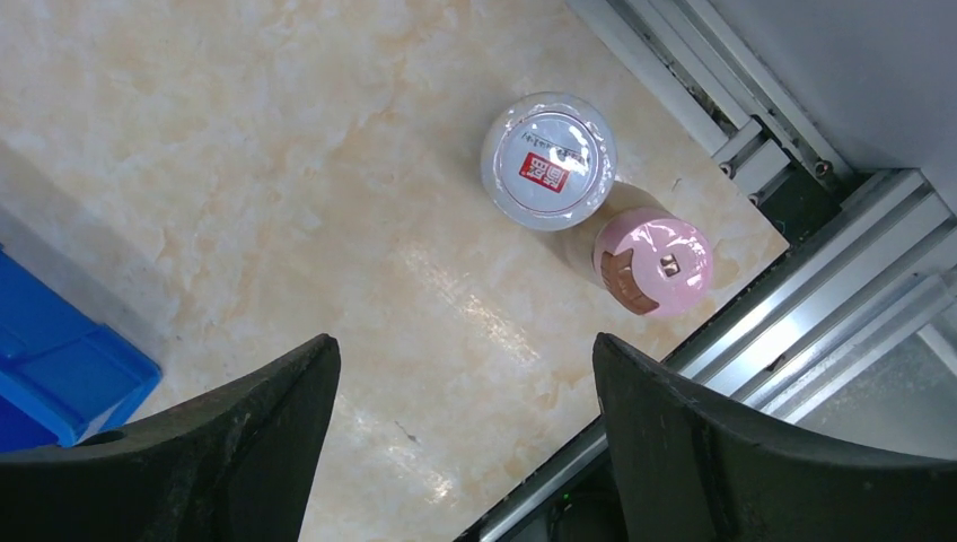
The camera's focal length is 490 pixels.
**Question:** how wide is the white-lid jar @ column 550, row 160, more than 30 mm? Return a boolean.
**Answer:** true

